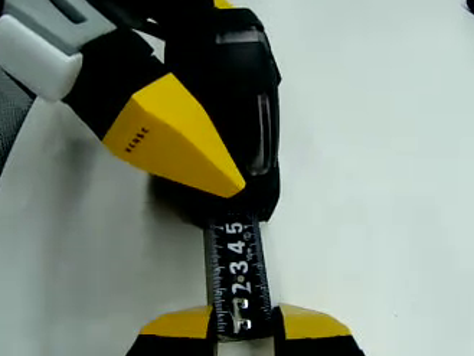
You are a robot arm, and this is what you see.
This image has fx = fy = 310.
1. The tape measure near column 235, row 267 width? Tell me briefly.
About 0.9 in across.
